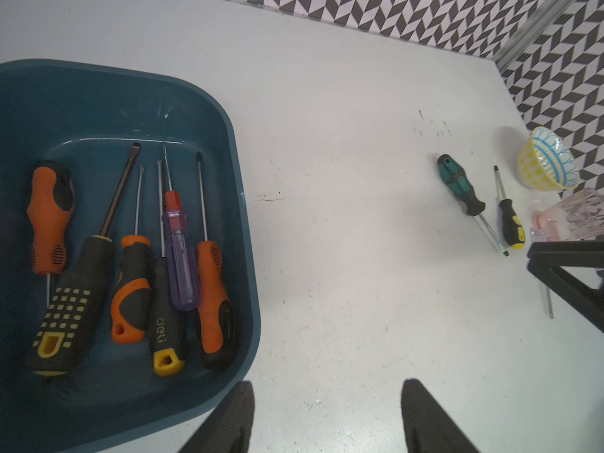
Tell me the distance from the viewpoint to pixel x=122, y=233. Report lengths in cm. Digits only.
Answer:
23.3
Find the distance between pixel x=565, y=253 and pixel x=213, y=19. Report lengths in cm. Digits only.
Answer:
47.2
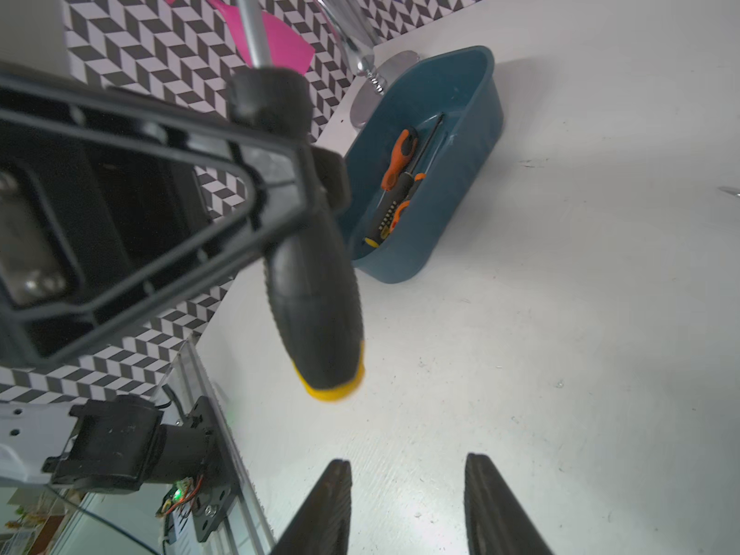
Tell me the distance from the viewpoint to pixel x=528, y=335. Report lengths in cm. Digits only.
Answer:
21.8
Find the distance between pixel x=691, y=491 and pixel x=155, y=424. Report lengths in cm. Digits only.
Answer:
44.6
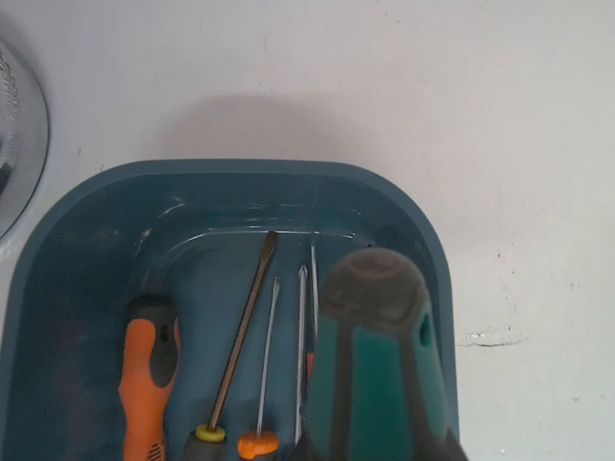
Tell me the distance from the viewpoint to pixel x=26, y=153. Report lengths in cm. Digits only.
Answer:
21.9
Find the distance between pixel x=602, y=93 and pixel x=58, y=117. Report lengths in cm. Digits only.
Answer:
33.5
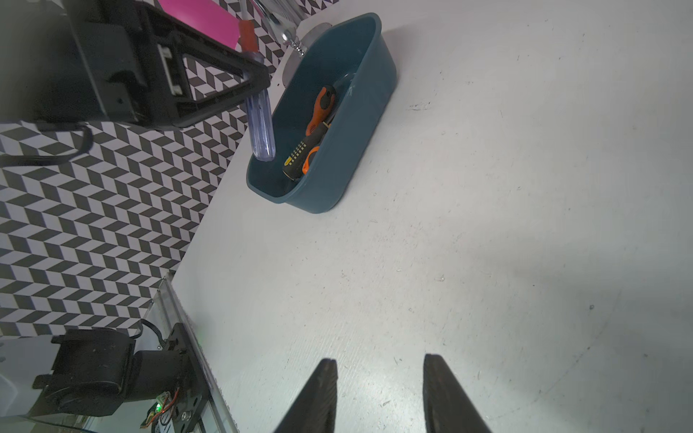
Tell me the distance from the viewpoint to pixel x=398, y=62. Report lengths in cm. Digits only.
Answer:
32.9
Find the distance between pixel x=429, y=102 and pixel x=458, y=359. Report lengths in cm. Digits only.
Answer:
24.0
